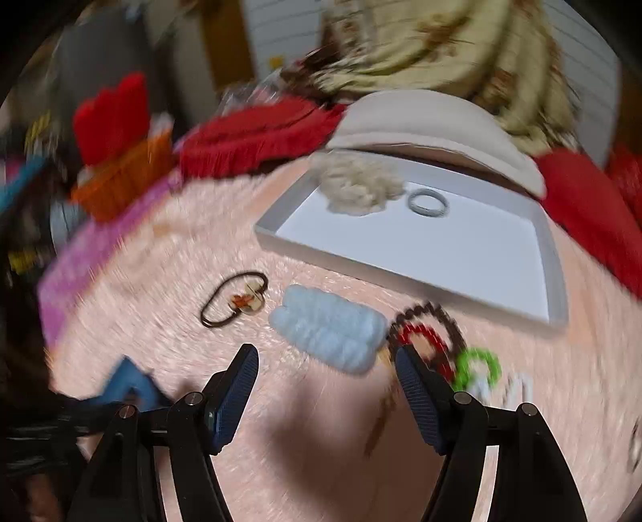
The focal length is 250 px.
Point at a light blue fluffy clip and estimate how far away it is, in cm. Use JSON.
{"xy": [342, 332], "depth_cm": 16.6}
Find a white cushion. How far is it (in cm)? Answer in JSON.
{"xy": [422, 124], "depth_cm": 31.1}
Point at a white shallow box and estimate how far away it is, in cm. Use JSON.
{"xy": [489, 259], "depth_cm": 22.6}
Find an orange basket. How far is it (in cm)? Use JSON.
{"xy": [123, 191], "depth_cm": 40.2}
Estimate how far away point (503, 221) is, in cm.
26.3
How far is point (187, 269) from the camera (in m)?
0.265
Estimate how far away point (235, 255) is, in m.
0.268
